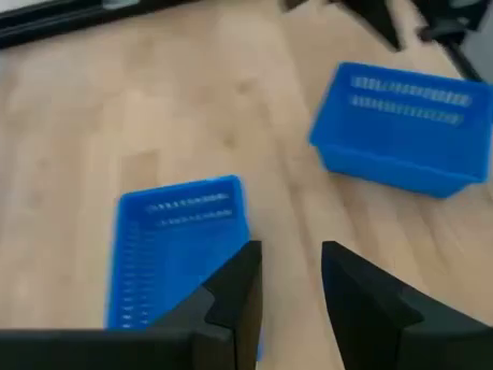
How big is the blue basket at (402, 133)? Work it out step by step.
Physical span: about 14.9 cm
Edge pixels: (318, 117), (490, 145)
Span in pixels = sqrt((490 - 318)^2 + (145 - 117)^2) = 174 px
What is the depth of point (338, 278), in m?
0.086
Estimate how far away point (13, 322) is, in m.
0.335
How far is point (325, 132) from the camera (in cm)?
35.2
